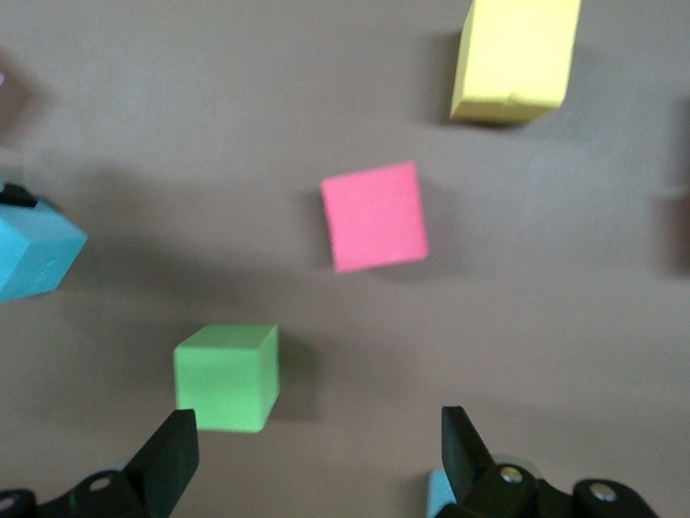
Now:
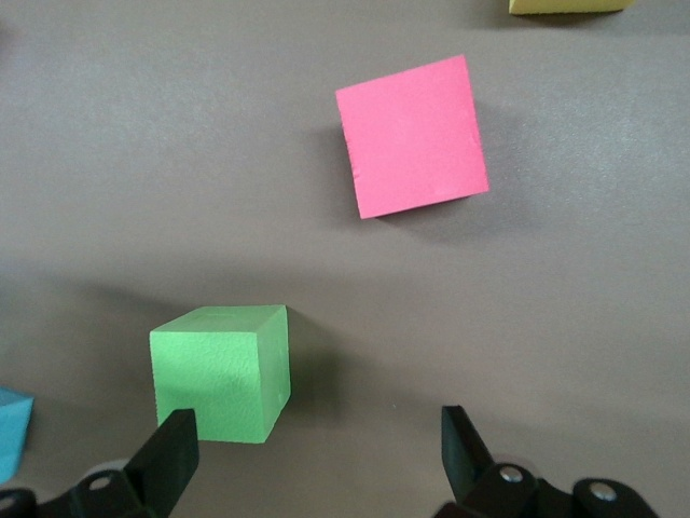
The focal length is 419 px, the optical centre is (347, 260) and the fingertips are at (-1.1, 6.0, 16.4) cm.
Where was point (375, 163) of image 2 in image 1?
[349, 233]
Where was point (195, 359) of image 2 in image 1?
[210, 369]
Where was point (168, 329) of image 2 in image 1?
[188, 345]
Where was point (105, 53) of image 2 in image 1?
[135, 117]
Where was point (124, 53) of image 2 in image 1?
[151, 119]
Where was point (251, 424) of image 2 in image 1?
[250, 418]
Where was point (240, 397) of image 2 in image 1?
[242, 397]
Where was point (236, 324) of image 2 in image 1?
[241, 341]
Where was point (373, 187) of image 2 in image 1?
[347, 250]
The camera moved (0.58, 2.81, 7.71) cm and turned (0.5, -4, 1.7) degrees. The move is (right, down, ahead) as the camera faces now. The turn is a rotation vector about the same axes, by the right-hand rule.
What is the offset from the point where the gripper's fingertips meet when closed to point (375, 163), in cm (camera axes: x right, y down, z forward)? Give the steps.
In image 1: (349, 233)
Lens distortion: small
With the camera's turn undone = (349, 233) rotated by (-0.5, 4, -1.7) degrees = (378, 236)
Shift in y = 236 - 163 = 73 px
Pixels from centre = 236 - 260 = -24 px
Depth = (focal length * move down - pixels from centre * move ahead) / shift = (419 * 2.81 - (-24) * 7.71) / 73 = (1177.39 - (-185.04)) / 73 = 1362.43 / 73 = 18.7 cm
Right of the camera = (x - centre x) * depth / focal length = (375 - 347) * 18.7 / 419 = 1.2 cm
Down from the camera = (y - centre y) * depth / focal length = (163 - 260) * 18.7 / 419 = -4.3 cm
From the fingertips = (right, down, depth) - fingertips = (1.2, -4.3, 18.7) - (-1.1, 6.0, 16.4) = (2.3, -10.3, 2.3) cm
Between the fingers? no
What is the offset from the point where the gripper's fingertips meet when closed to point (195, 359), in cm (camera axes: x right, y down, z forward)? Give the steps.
In image 1: (210, 369)
Lens distortion: small
With the camera's turn undone = (210, 369) rotated by (-0.5, 4, -1.7) degrees = (245, 374)
Shift in x = 245 - 195 = 50 px
Pixels from centre = 245 - 347 = -102 px
Depth = (focal length * move right - pixels from centre * move ahead) / shift = (419 * 0.58 - (-102) * 7.71) / 50 = (243.02 - (-786.42)) / 50 = 1029.44 / 50 = 20.6 cm
Right of the camera = (x - centre x) * depth / focal length = (195 - 347) * 20.6 / 419 = -7.5 cm
Down from the camera = (y - centre y) * depth / focal length = (359 - 260) * 20.6 / 419 = 4.9 cm
From the fingertips = (right, down, depth) - fingertips = (-7.5, 4.9, 20.6) - (-1.1, 6.0, 16.4) = (-6.4, -1.1, 4.2) cm
Between the fingers? no
